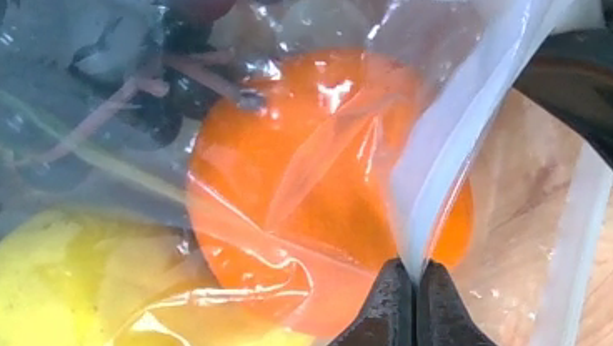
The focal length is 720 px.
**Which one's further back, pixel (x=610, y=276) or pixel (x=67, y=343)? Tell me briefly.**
Pixel (x=610, y=276) is farther.

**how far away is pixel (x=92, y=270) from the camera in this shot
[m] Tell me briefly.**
About 0.178 m.

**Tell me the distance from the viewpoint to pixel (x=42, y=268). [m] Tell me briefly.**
Roughly 0.179 m from the viewpoint.

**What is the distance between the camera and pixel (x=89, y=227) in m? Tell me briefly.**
Maybe 0.183 m.

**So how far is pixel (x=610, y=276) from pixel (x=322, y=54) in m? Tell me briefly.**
Roughly 0.133 m.

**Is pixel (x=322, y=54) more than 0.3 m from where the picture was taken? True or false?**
False

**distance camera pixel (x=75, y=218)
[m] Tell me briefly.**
Roughly 0.185 m from the viewpoint.

